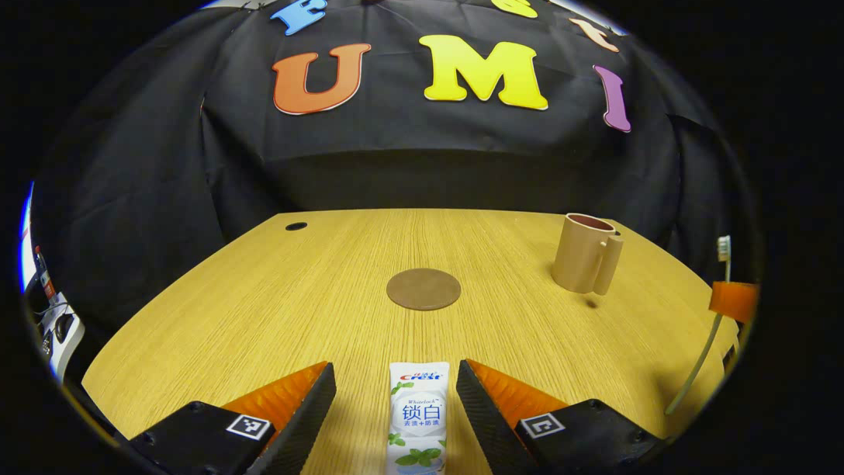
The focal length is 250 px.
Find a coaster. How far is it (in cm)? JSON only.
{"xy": [421, 289], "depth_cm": 28.9}
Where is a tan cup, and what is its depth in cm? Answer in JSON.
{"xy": [590, 244], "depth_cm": 23.5}
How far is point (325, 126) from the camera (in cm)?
53.3
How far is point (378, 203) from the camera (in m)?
0.651
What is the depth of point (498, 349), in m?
0.198
